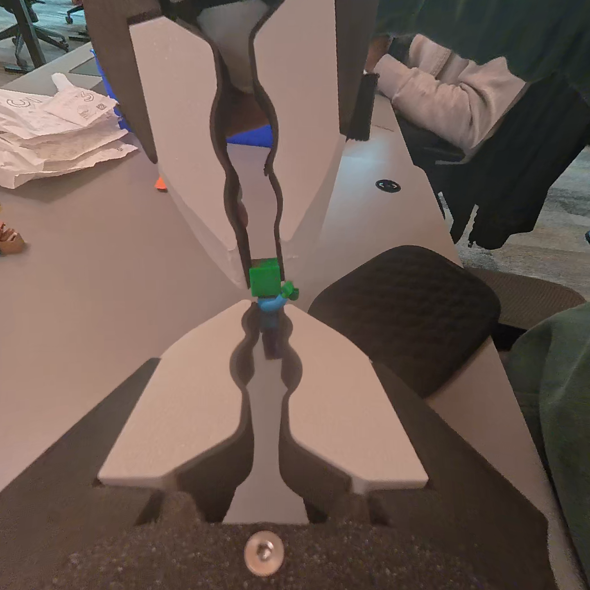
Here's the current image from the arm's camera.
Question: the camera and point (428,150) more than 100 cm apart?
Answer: No

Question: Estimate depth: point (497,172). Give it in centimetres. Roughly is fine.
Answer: Approx. 89 cm

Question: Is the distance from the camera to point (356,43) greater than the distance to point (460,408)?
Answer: No

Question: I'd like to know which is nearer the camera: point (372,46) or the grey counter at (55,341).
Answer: The grey counter at (55,341)

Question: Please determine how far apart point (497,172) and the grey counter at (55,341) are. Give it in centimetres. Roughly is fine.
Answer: Approx. 99 cm

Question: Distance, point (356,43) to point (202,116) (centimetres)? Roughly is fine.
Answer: Approx. 5 cm

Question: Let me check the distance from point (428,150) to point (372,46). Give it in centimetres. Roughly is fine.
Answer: Approx. 24 cm

